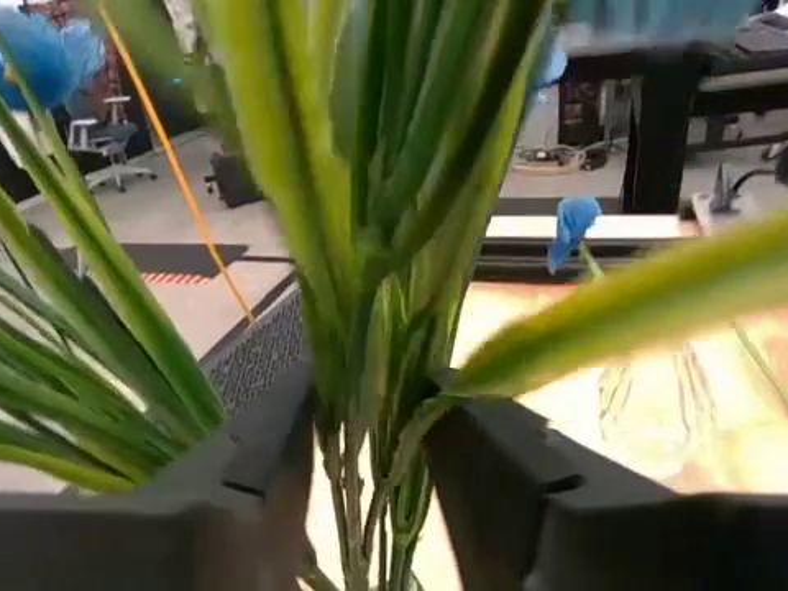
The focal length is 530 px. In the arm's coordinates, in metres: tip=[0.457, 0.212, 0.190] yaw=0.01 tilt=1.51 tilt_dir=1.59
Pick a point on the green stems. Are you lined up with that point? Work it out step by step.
Green stems: pixel (368, 378)
Where the gripper would land if lowered straight down: below the image
Error right in the image ≈ 0.001 m
Error up in the image ≈ -0.013 m, after correcting for the viewing angle (in raw pixels, the point is above the landing spot)
Image right, in the arm's axes = (cos(yaw), sin(yaw)) = (cos(0.01), sin(0.01)) = (1.000, 0.010)
Image up, in the arm's axes = (-sin(yaw), cos(yaw)) = (-0.010, 1.000)
Move = error right · image right + error up · image up = 0.001 · (1.000, 0.010) + (-0.013) · (-0.010, 1.000) = (0.001, -0.013) m
Goal = tip + move = (0.457, 0.212) + (0.001, -0.013) = (0.458, 0.199) m
Length of the move = √(0.001² + (-0.013)²) = 0.013 m
Lined up (within 0.02 m)? 0.013 < 0.02, so yes
